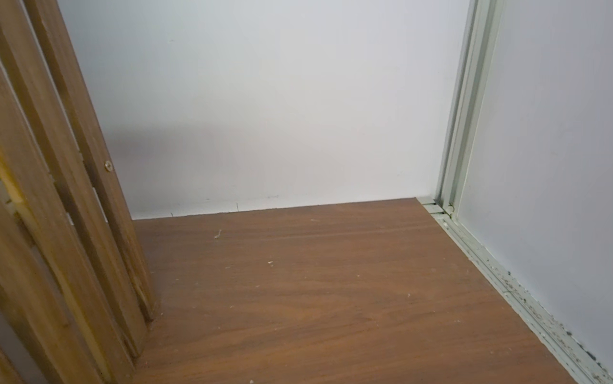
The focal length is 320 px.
Depth of the surface at (567,89) from the viewer? Give it in cm. No need to be exact. Spell it out.
Answer:
Thirty-three centimetres.
Distance from camera: which is greater, the surface at (68,91) or the surface at (176,192)?
Answer:
The surface at (176,192).
Say which is more distant from the camera: the surface at (121,367) or the surface at (246,283).
Answer:
The surface at (246,283).
How far away does the surface at (362,58) sit from the point where this was shot? Give it in cm. No need to be exact. Spell it out.
Answer:
Forty-four centimetres.
Compute the depth of the surface at (329,254) in camera coordinates. Give it in cm. No need to be exact. Spell it out.
Answer:
Thirty-nine centimetres.
